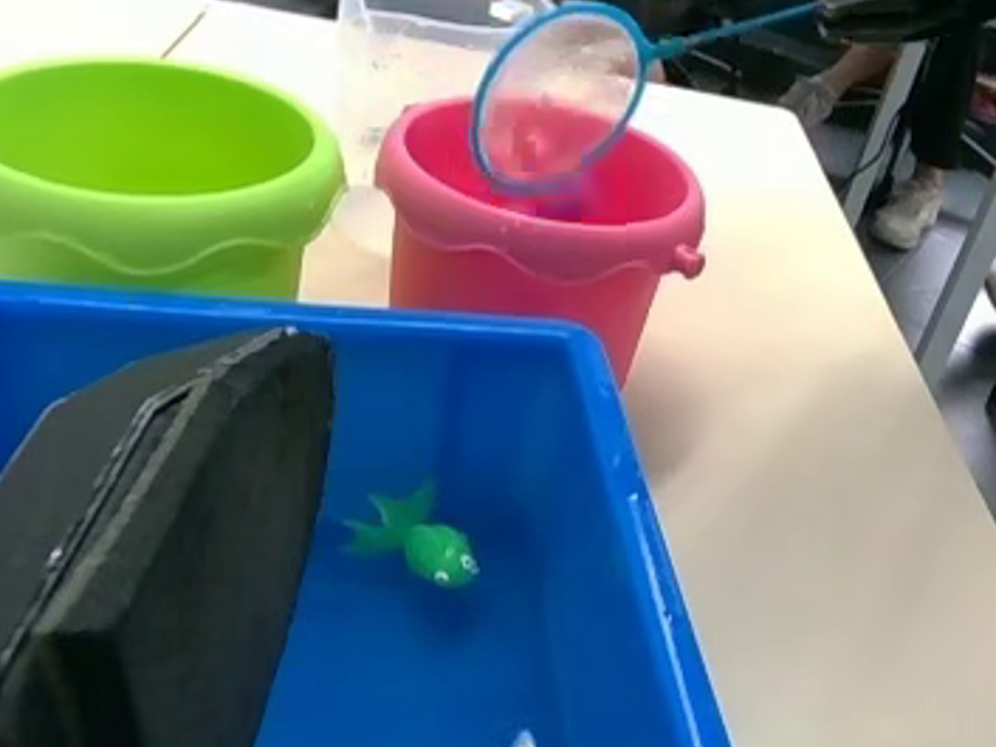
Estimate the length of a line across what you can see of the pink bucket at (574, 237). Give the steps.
Real span: about 10.5 cm
Edges: (376, 172), (689, 275)
Apparent span = sqrt((689 - 376)^2 + (275 - 172)^2) = 330 px
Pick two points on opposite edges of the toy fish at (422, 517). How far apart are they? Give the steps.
Real span: about 2.2 cm
Edges: (406, 561), (433, 490)
Apparent span = sqrt((433 - 406)^2 + (561 - 490)^2) = 76 px
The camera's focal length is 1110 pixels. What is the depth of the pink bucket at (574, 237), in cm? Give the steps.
Depth = focal length * real span / apparent span = 1110 * 10.5 / 330 = 35.3 cm
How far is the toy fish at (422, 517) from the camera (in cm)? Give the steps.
Depth = focal length * real span / apparent span = 1110 * 2.2 / 76 = 32.1 cm
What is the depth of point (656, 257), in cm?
35.6
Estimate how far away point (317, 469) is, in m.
0.097
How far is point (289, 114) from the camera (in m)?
0.364
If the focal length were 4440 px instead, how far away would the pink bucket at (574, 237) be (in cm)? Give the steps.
Depth = focal length * real span / apparent span = 4440 * 10.5 / 330 = 141.3 cm
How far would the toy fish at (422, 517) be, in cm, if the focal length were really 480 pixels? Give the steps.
Depth = focal length * real span / apparent span = 480 * 2.2 / 76 = 13.9 cm
